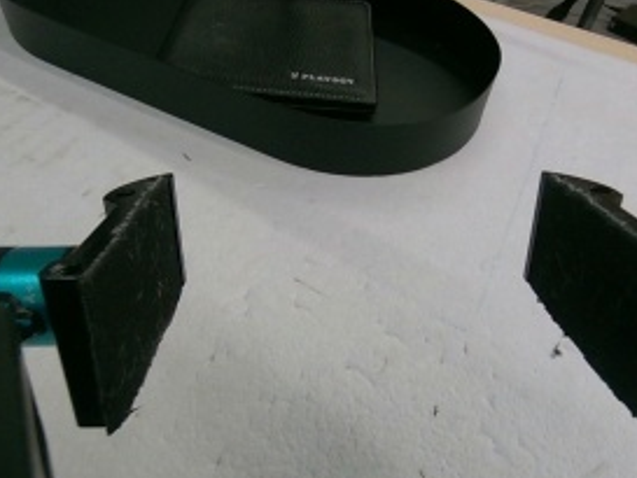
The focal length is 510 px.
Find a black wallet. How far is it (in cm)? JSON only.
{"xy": [283, 45], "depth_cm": 27.2}
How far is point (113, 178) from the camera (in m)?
0.219
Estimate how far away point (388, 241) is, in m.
0.208
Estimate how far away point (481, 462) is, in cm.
15.2
